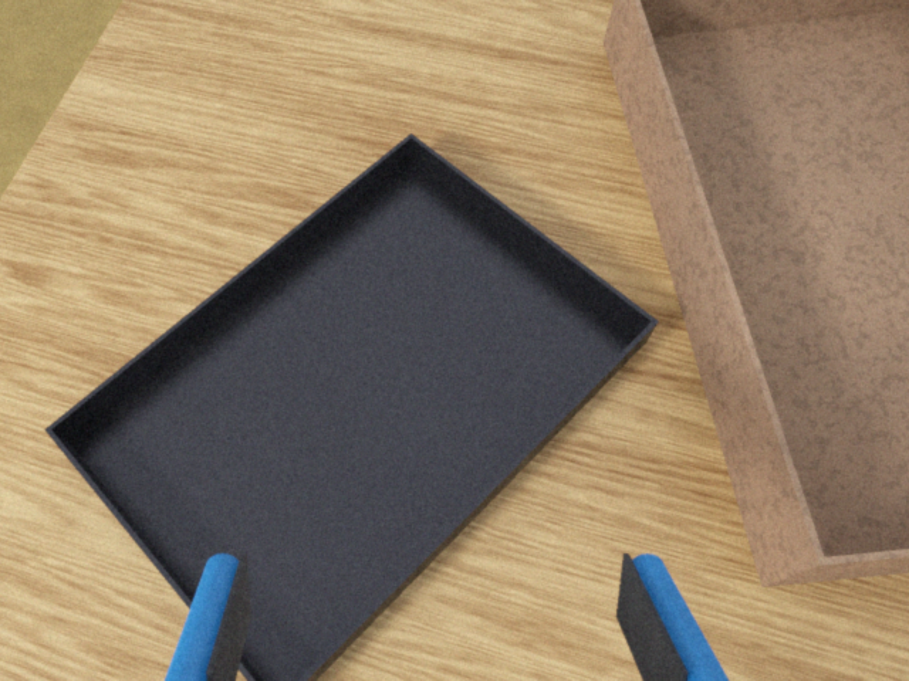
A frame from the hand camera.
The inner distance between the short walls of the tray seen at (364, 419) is 20.2 centimetres.
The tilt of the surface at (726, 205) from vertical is 90°.
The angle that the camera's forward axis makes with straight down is 26°.
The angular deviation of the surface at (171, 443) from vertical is 90°.
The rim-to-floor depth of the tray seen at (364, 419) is 1.8 centimetres.
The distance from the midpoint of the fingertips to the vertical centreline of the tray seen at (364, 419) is 10.2 centimetres.
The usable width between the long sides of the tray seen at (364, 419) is 13.7 centimetres.
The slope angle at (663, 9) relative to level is 90°.
